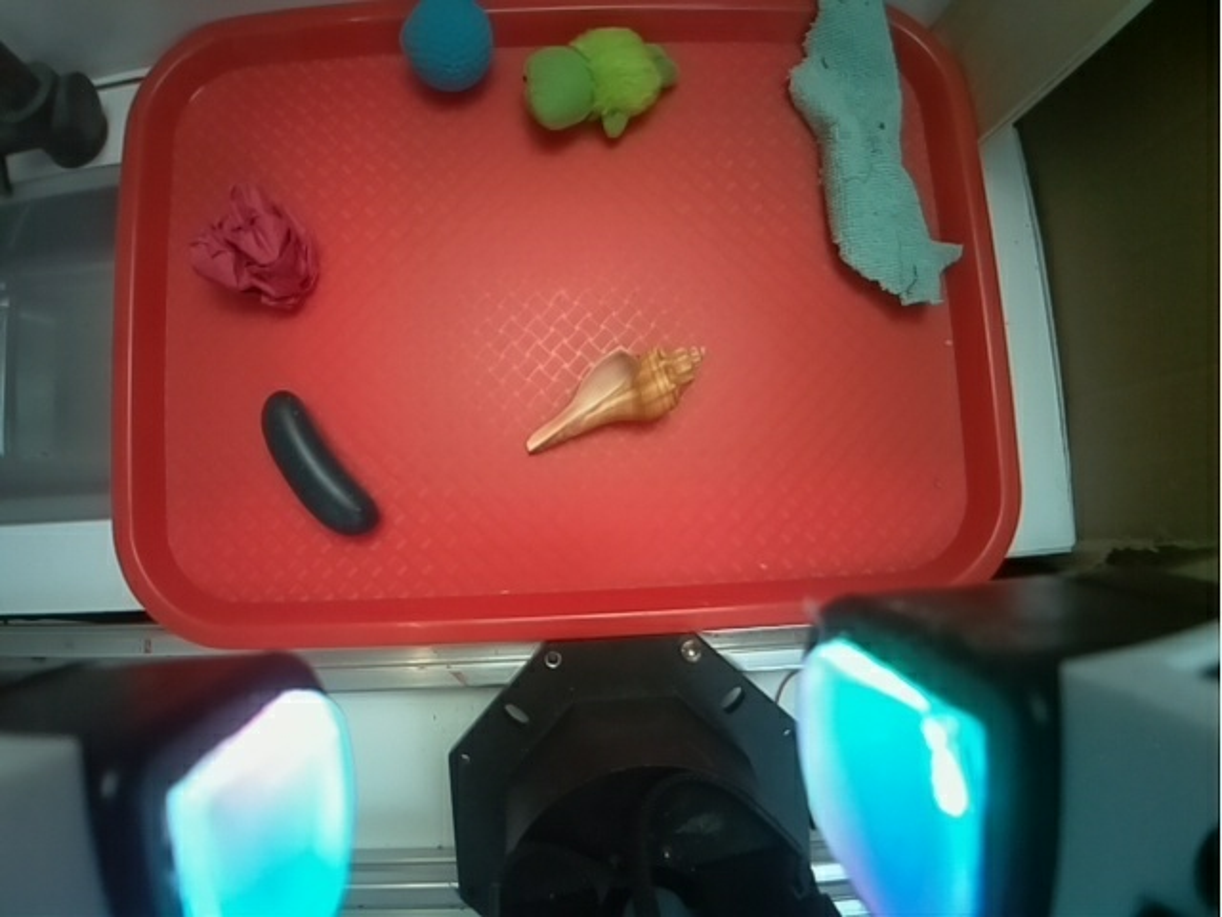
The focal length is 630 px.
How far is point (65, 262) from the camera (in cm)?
29.1
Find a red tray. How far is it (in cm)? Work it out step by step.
Pixel: (573, 595)
Edges: (116, 331), (996, 303)
Size in pixels = √((996 - 116)² + (331 - 303)²) = 880 px
Actual size ≈ 40.5 cm
Depth = focal length × actual size / size in pixels = 630 × 40.5 / 880 = 29.0 cm
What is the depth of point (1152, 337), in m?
0.25
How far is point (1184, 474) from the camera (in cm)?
23.7
